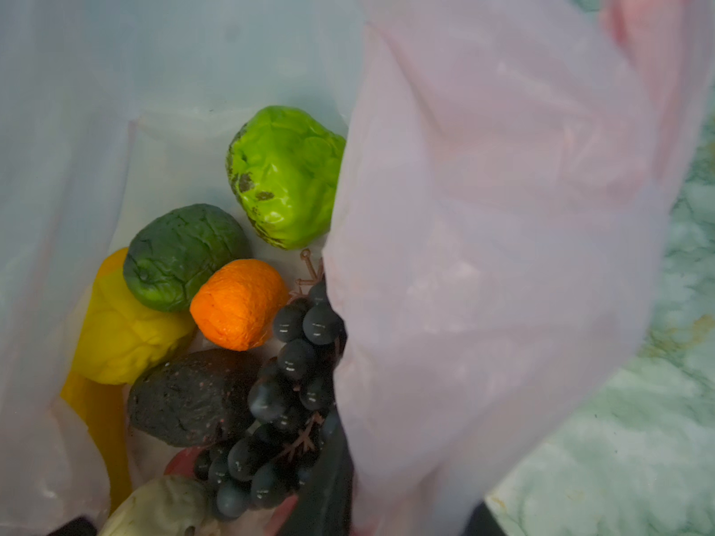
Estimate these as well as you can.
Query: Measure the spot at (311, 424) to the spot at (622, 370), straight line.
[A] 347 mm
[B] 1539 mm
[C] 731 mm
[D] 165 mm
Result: D
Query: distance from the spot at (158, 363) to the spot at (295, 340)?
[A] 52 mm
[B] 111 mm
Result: B
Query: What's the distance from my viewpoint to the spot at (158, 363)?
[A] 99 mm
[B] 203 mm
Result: B
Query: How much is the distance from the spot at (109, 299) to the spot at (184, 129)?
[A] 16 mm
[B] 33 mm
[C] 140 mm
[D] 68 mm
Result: C
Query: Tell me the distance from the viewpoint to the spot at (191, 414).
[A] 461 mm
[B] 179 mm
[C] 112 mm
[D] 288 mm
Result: B
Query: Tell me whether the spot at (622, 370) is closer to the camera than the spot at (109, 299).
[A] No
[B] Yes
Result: B
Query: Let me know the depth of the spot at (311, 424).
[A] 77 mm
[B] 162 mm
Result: B
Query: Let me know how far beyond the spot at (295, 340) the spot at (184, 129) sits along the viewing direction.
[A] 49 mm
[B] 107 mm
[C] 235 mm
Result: B
